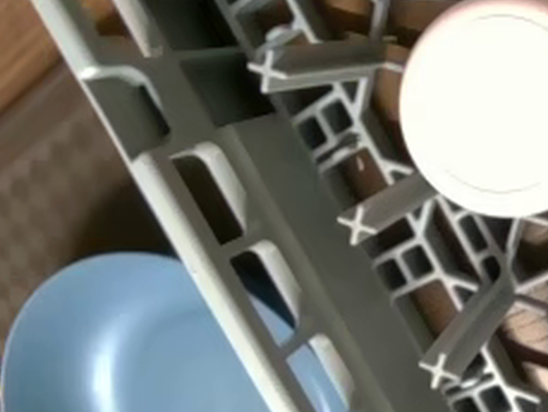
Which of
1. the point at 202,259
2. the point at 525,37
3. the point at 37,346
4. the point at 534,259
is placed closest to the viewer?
the point at 525,37

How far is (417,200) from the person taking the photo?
0.242m

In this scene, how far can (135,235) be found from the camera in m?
0.402

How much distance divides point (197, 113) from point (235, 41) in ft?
0.186

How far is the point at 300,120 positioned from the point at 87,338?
165mm

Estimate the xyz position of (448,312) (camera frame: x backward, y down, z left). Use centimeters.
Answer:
(-32.4, 4.5, -7.5)

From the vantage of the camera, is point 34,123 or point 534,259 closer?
point 534,259

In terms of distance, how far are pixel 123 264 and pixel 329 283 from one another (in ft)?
0.342

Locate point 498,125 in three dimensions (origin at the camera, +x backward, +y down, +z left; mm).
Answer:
(-191, -20, -57)

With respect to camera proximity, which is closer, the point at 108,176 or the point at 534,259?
the point at 534,259

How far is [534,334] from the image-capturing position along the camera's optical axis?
1.006 feet

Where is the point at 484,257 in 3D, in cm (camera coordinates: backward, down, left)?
(-29.9, 2.0, -8.4)

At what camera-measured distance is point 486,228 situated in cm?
29.6

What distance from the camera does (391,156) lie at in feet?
1.030

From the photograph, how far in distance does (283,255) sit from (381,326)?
54 mm

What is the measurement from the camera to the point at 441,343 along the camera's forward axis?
261 mm

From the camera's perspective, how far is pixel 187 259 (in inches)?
10.37

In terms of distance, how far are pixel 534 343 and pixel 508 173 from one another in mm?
141

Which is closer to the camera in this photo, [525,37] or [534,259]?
[525,37]

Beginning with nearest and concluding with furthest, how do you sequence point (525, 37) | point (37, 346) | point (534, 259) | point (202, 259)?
point (525, 37)
point (202, 259)
point (534, 259)
point (37, 346)

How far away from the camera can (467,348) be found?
0.255 m

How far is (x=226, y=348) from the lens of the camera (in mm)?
386

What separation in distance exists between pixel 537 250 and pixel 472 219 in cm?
2.8
